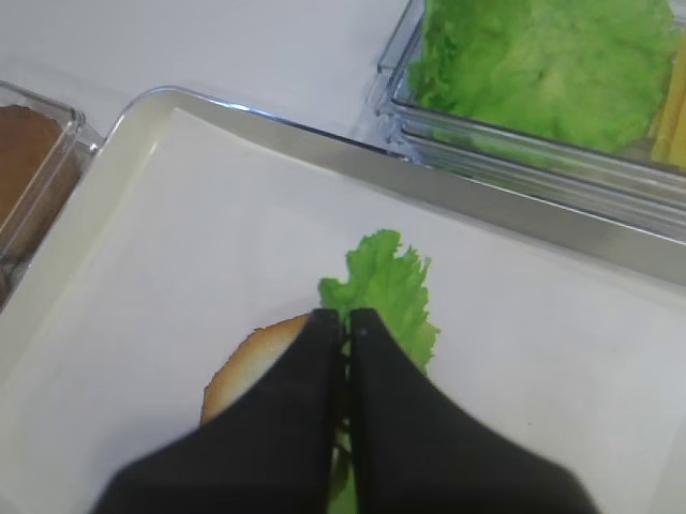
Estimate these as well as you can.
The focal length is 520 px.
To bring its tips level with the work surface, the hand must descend 12.6cm.
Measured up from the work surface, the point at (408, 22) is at 7.0cm.
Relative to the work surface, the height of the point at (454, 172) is 2.5cm.
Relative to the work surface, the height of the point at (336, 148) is 1.9cm.
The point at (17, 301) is 2.0cm above the work surface.
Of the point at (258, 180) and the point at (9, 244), the point at (258, 180) is lower.
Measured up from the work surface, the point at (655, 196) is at 3.9cm.
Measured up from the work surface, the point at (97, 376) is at 0.0cm.
